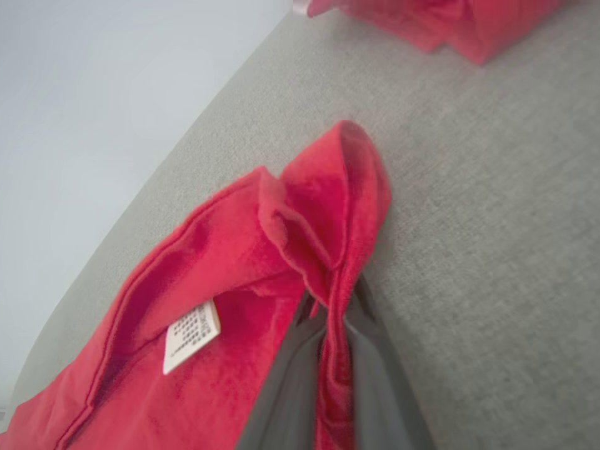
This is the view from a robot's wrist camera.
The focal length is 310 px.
Q: Judging from the image, how far is the spot at pixel 243,295 from the spot at pixel 474,389 (cm)?
A: Approx. 8.4 centimetres
Q: Judging from the image, how far is the spot at pixel 419,47 from the spot at pixel 587,240 (cm)?
A: Approx. 10.1 centimetres
Q: Judging from the image, how far is the spot at pixel 144,420 from the spot at pixel 295,35 (cm)?
A: Approx. 25.6 centimetres
Q: From this vantage point, how far off is the spot at pixel 393,145 (cm)?
A: Approx. 11.5 centimetres
Q: Find the depth of the spot at pixel 243,295. (in cm)
A: Approx. 12.1 centimetres
Q: Check whether the spot at pixel 474,389 lies at a greater depth than the spot at pixel 144,420. Answer yes or no.
A: No
Q: distance from camera to the spot at pixel 295,35 (cm)?
A: Approx. 23.9 centimetres
